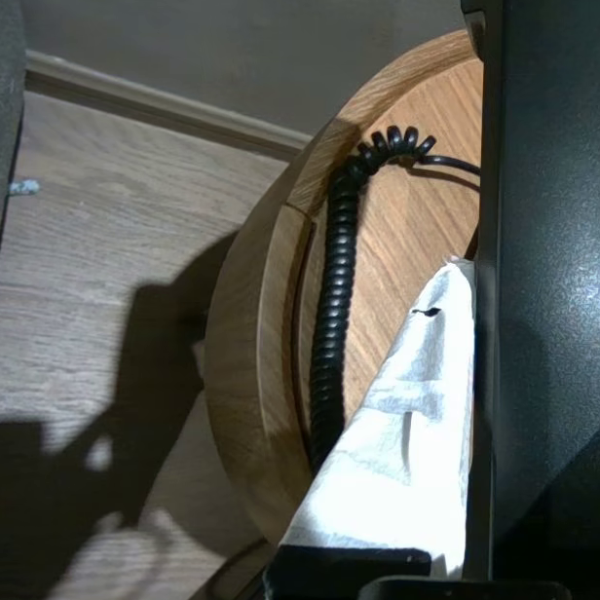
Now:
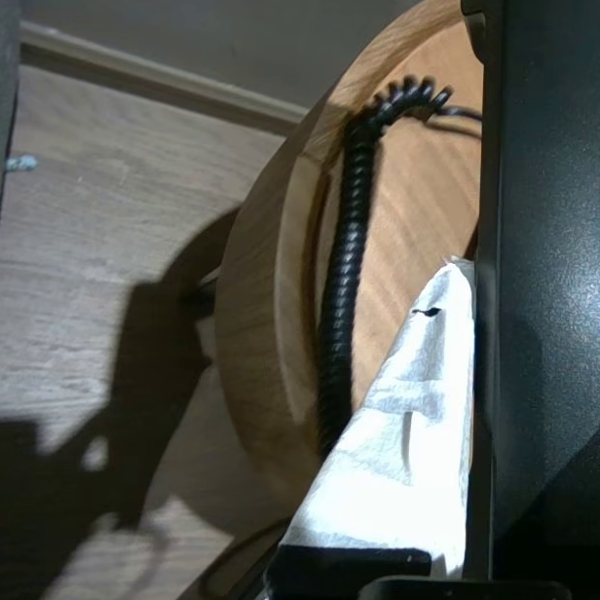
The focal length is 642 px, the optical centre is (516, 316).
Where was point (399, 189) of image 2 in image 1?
[383, 235]
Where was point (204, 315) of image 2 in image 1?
[199, 337]
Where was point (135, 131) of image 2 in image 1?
[137, 155]
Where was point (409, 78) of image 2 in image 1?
[393, 128]
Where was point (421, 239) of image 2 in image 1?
[403, 283]
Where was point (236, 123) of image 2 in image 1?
[236, 147]
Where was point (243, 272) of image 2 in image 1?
[227, 317]
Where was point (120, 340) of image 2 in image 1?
[117, 362]
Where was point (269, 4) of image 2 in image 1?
[268, 37]
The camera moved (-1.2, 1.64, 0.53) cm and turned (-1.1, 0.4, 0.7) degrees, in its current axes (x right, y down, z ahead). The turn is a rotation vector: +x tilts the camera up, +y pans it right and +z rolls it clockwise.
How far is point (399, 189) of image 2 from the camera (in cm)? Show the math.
Same point in image 1: (383, 235)
Lens distortion: small
Without the rotation = (383, 235) rotated by (1.1, -0.4, -0.7) degrees = (377, 224)
Parallax in y = 224 - 189 = 35 px
Pixels from centre = 224 - 316 = -92 px
Depth = (focal length * move down - pixels from centre * move ahead) / parallax = (642 * 1.64 - (-92) * 0.53) / 35 = (1052.88 - (-48.76)) / 35 = 1101.64 / 35 = 31.5 cm
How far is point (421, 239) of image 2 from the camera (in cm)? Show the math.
Same point in image 1: (403, 283)
Lens distortion: small
Without the rotation = (403, 283) rotated by (1.1, -0.4, -0.7) degrees = (398, 272)
Parallax in y = 272 - 239 = 33 px
Pixels from centre = 272 - 316 = -44 px
Depth = (focal length * move down - pixels from centre * move ahead) / parallax = (642 * 1.64 - (-44) * 0.53) / 33 = (1052.88 - (-23.32)) / 33 = 1076.2 / 33 = 32.6 cm
